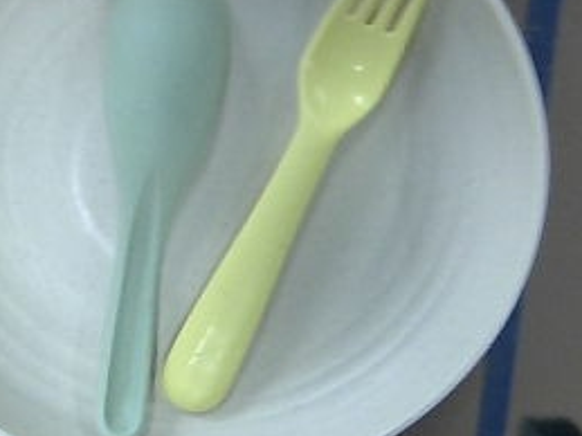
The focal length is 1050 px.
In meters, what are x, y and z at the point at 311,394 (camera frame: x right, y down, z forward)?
(0.006, 0.059, 0.354)

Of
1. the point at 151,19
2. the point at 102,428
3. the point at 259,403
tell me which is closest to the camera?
the point at 151,19

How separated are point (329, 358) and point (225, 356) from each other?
41mm

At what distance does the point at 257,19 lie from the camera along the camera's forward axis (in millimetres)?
310

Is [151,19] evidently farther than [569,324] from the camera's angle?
No

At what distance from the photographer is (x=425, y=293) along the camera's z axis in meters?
0.347

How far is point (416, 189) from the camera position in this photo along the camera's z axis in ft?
1.108

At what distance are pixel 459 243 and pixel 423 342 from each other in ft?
0.109

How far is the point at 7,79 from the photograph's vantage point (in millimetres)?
300

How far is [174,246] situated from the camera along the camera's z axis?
1.100ft

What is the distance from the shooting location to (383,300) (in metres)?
0.351

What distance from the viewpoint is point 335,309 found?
1.152 ft

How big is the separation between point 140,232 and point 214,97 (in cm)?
4.9

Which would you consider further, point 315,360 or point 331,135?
point 315,360

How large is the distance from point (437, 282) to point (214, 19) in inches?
4.38

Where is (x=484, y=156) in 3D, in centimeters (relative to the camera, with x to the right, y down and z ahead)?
(5.8, -1.9, 32.8)

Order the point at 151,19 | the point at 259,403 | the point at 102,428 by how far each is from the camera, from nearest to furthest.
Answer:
1. the point at 151,19
2. the point at 102,428
3. the point at 259,403

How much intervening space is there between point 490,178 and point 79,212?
0.126 m

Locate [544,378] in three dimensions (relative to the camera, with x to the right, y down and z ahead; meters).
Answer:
(0.085, 0.054, 0.369)

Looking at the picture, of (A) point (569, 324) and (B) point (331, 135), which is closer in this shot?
(B) point (331, 135)

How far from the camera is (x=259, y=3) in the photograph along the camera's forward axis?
308 millimetres

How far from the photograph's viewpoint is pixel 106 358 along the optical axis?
1.077 ft

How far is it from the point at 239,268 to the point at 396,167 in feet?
0.192
